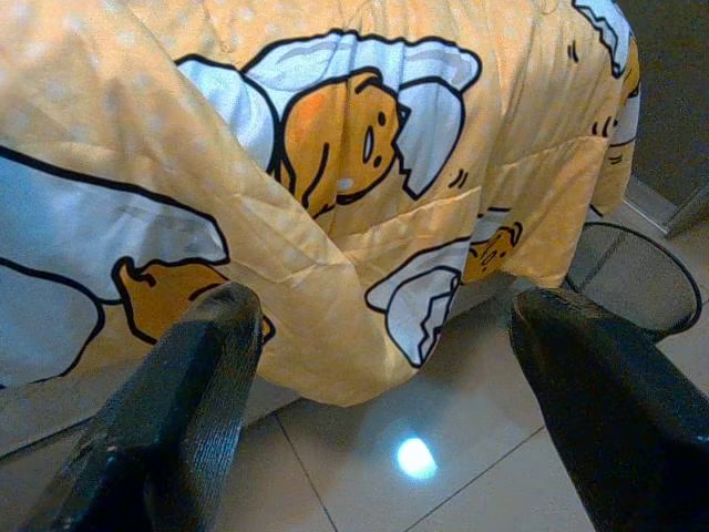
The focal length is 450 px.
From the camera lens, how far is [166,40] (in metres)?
0.340

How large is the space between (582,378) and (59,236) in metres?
0.327

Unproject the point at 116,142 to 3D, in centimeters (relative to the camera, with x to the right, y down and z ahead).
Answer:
(-15.2, -7.8, 29.1)

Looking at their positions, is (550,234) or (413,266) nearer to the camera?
(413,266)

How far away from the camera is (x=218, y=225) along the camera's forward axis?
33.4 cm

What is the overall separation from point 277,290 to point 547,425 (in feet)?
0.940

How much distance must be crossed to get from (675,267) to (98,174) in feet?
2.921

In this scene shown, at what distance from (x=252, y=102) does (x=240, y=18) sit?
0.082 meters

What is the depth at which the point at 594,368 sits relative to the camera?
0.073m

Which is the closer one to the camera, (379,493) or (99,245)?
(99,245)

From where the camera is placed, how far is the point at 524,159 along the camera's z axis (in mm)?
555

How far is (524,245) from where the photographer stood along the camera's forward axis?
27.63 inches

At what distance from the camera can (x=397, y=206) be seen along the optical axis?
1.547 ft

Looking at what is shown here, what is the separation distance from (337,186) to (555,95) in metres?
0.301

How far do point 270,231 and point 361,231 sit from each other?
15.1 centimetres

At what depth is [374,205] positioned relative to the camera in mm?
451

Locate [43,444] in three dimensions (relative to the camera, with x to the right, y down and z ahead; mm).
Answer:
(-314, 186, 461)

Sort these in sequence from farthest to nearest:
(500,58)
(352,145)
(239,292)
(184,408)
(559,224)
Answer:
(559,224), (500,58), (352,145), (239,292), (184,408)

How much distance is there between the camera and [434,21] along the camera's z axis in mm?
442

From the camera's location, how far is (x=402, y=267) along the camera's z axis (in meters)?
0.519

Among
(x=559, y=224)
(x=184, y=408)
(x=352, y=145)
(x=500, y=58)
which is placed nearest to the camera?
(x=184, y=408)

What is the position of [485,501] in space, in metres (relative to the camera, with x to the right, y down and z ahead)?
(0.223, 0.398, 0.749)

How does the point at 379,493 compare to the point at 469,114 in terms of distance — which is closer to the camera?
the point at 469,114
